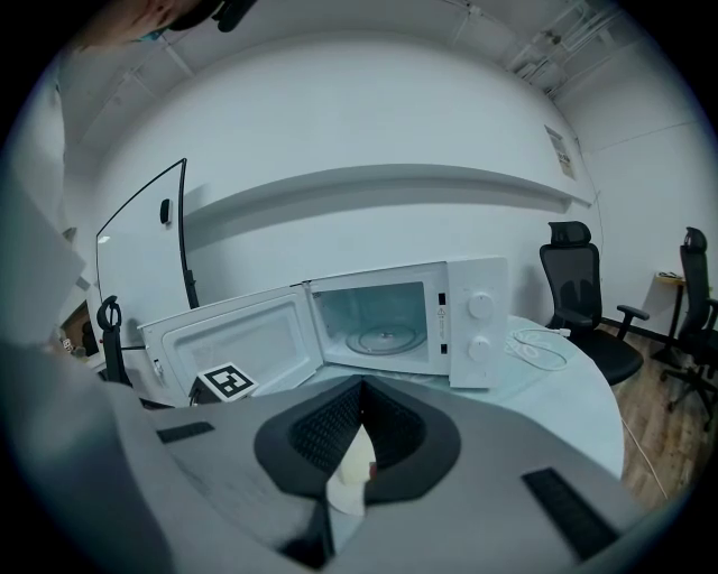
| depth at pixel (482, 385) | 253 mm |
| distance between pixel (499, 284) and pixel (367, 349) | 332 mm |
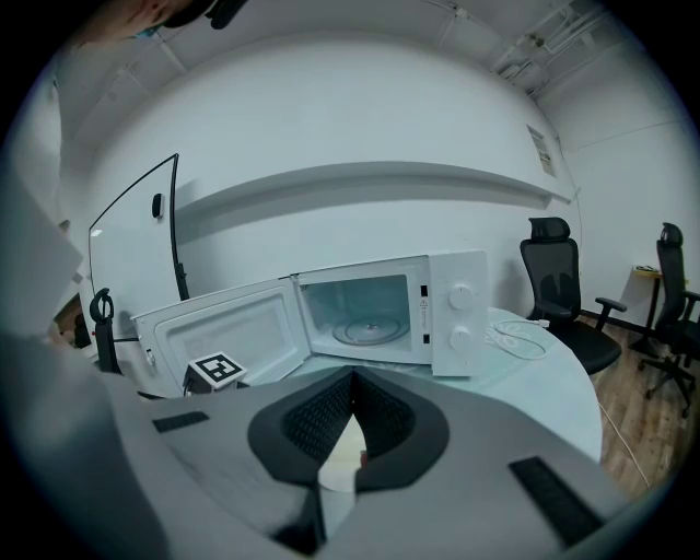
| depth at pixel (311, 397) | 66 mm |
| distance between pixel (311, 397) and pixel (451, 331) | 276 mm |
